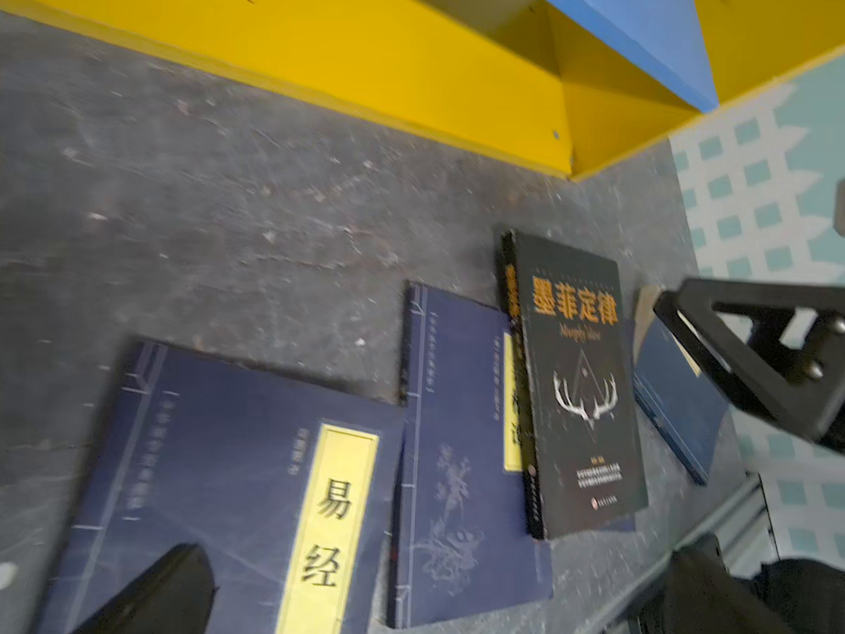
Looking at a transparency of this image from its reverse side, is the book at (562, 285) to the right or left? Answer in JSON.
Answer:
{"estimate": "left"}
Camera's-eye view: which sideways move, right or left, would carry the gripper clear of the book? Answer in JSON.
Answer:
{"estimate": "left"}
